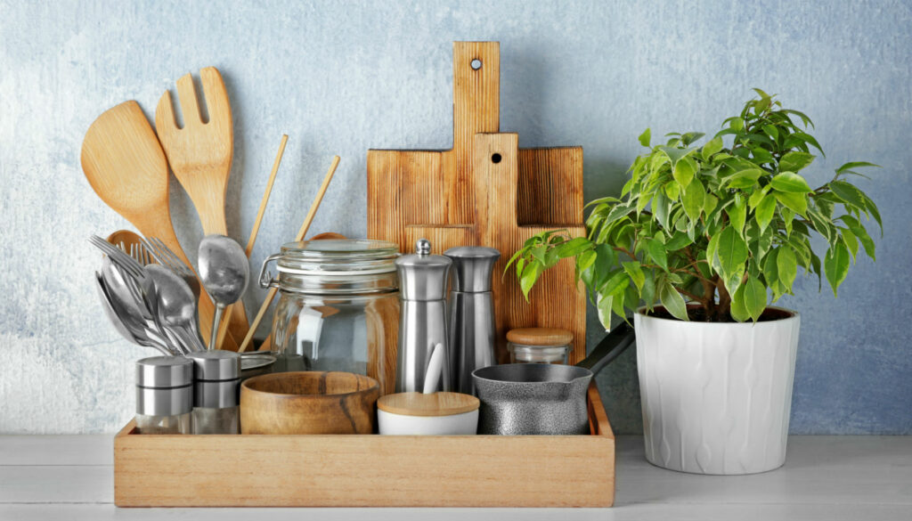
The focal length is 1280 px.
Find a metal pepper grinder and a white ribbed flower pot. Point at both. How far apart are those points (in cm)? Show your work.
Metal pepper grinder: pixel (423, 321), depth ≈ 110.8 cm
White ribbed flower pot: pixel (716, 394), depth ≈ 107.8 cm
Offset across the image ≈ 25.4 cm
Depth offset = 110.8 − 107.8 = 3.0 cm
Straight-line distance = √(offset across the image² + depth offset²) = √(25.4² + 3.0²) = 25.6 cm
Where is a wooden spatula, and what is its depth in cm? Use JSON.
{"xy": [202, 156], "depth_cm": 122.3}
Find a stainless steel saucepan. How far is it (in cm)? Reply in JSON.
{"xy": [542, 392], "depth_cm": 103.7}
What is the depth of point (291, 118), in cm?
123.2
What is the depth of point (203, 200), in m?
1.226
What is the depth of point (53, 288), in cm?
124.8
